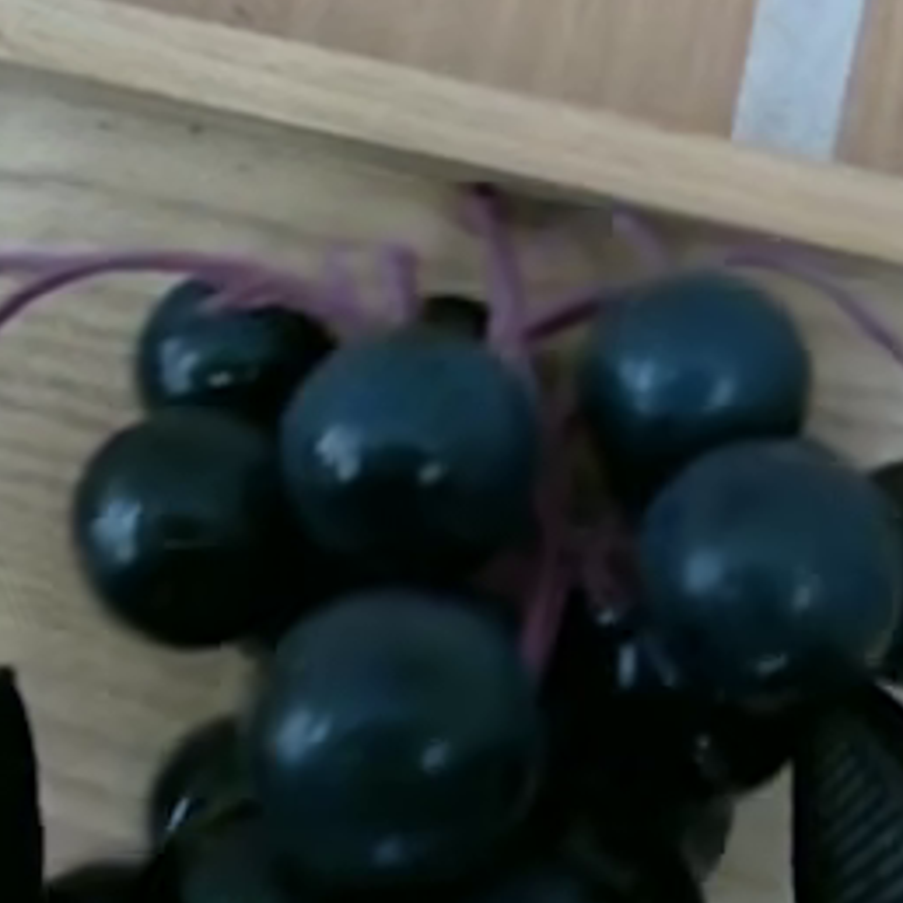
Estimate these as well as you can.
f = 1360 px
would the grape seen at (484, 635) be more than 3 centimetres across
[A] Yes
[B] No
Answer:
B
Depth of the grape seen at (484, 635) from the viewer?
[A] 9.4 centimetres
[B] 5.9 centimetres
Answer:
A
